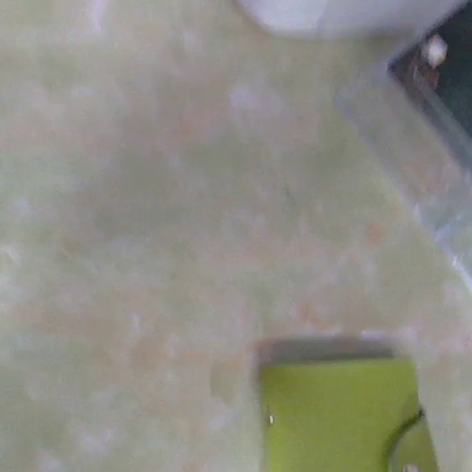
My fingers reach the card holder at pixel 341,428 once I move six centimetres to the right, fifteen centimetres down and nine centimetres forward.
